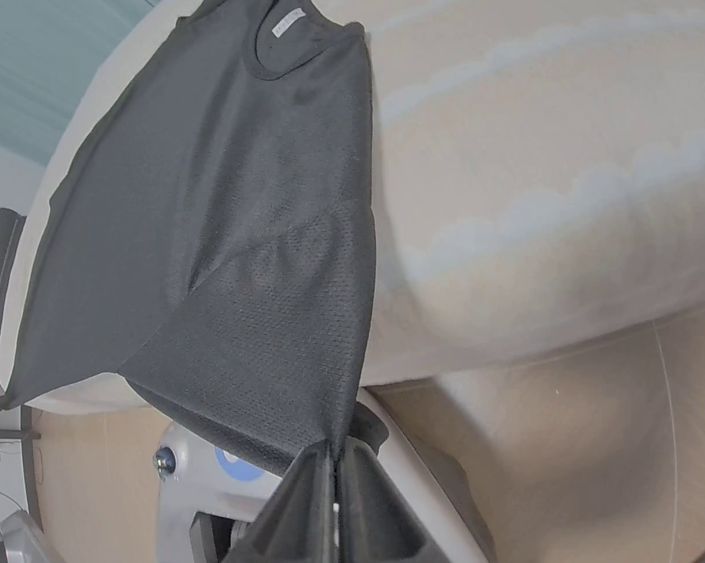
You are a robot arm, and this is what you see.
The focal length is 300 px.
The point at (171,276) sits 0.17 m from the camera.
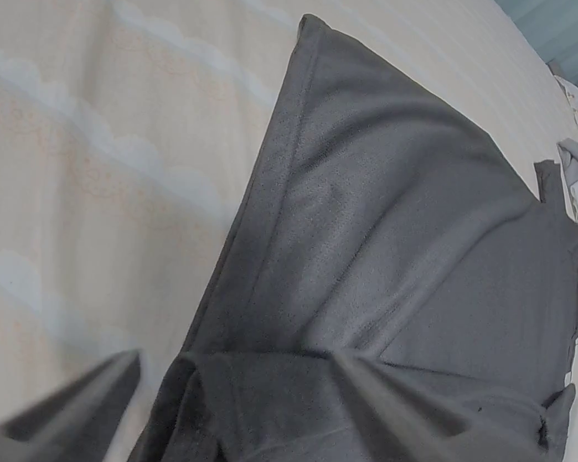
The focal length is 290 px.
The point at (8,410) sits 0.07 m from the camera.
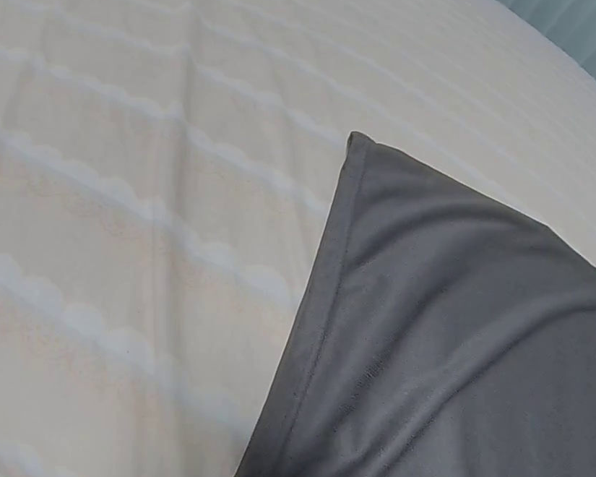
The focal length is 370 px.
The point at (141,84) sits 0.28 m from the camera.
